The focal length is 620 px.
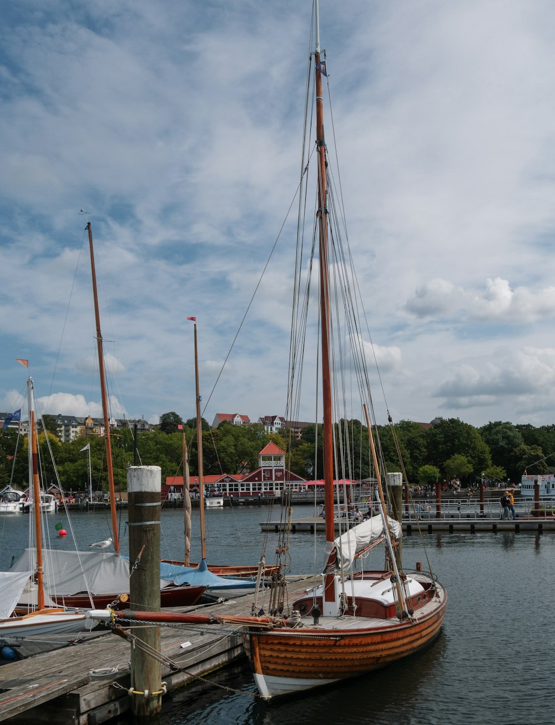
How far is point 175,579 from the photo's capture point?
25891mm

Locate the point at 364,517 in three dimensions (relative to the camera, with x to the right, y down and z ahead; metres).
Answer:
(7.76, 13.86, 55.84)

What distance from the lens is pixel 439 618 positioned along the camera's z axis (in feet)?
69.2

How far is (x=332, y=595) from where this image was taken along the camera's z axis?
1827 centimetres

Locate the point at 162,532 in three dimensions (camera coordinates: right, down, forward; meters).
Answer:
(-13.58, 20.10, 74.06)

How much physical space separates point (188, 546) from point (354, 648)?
49.2ft

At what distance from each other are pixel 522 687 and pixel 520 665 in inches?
77.2

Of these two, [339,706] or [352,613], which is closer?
[339,706]

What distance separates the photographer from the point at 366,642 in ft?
54.1

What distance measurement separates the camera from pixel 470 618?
24.8 metres

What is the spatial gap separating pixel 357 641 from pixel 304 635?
2.02 m

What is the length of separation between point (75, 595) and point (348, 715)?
12.8m

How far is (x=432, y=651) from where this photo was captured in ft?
66.8

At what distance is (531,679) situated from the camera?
1775 centimetres

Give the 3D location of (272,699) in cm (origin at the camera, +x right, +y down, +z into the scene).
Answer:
(-12, 857, 1591)

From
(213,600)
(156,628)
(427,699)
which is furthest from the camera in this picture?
(213,600)

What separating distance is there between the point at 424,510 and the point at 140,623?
5676 centimetres

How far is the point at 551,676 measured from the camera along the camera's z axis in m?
17.9

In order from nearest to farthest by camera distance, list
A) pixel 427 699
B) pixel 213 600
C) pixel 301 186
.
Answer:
1. pixel 427 699
2. pixel 301 186
3. pixel 213 600

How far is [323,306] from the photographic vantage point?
1917cm

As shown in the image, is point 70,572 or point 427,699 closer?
point 427,699

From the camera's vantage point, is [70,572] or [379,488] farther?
[70,572]

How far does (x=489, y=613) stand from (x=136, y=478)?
18291mm
